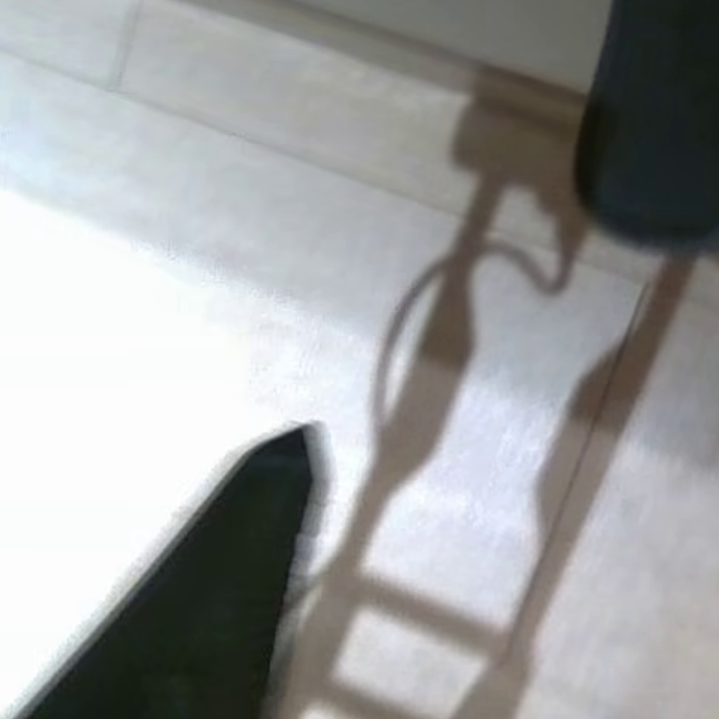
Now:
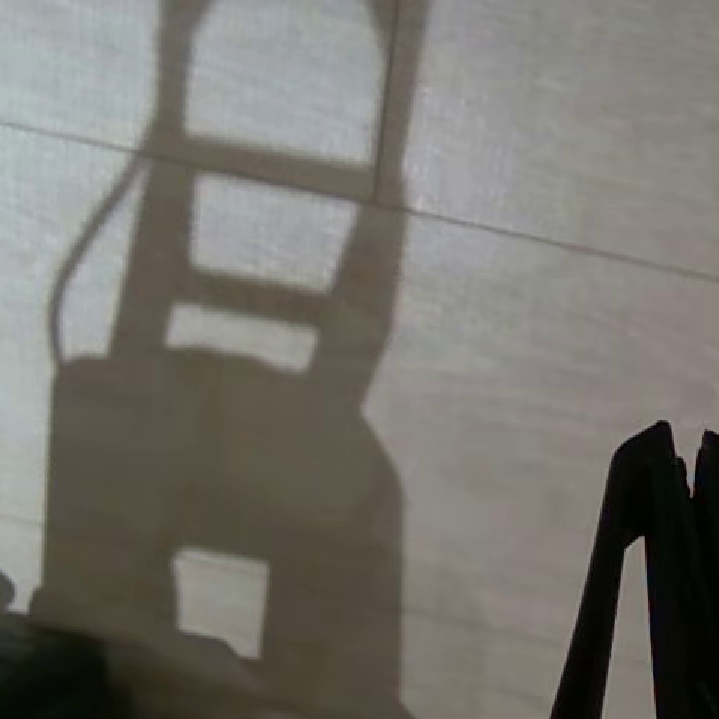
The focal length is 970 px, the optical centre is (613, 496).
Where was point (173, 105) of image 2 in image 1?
[356, 548]
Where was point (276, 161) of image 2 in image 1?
[430, 610]
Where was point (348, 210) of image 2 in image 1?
[480, 663]
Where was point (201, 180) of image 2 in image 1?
[363, 610]
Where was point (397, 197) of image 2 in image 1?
[524, 666]
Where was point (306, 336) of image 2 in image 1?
out of view
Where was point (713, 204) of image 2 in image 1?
out of view
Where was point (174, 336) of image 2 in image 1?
out of view
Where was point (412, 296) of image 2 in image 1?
out of view
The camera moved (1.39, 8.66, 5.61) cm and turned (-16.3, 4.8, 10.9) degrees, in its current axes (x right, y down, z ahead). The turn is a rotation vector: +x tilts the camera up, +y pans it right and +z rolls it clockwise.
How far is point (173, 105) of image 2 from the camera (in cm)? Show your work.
In image 1: (356, 548)
Lens distortion: small
With the camera's turn undone = (356, 548) rotated by (16.3, -4.8, -10.9) degrees = (249, 326)
Disparity in y = 326 - 105 = 221 px
Pixels from centre = 326 - 496 = -170 px
Depth = (focal length * move down - pixels from centre * move ahead) / disparity = (970 * 8.66 - (-170) * 5.61) / 221 = (8400.2 - (-953.7)) / 221 = 9353.9 / 221 = 42.3 cm
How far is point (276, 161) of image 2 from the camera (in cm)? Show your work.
In image 1: (430, 610)
Lens distortion: small
With the camera's turn undone = (430, 610) rotated by (16.3, -4.8, -10.9) degrees = (343, 375)
Disparity in y = 375 - 161 = 214 px
Pixels from centre = 375 - 496 = -121 px
Depth = (focal length * move down - pixels from centre * move ahead) / disparity = (970 * 8.66 - (-121) * 5.61) / 214 = (8400.2 - (-678.81)) / 214 = 9079.01 / 214 = 42.4 cm
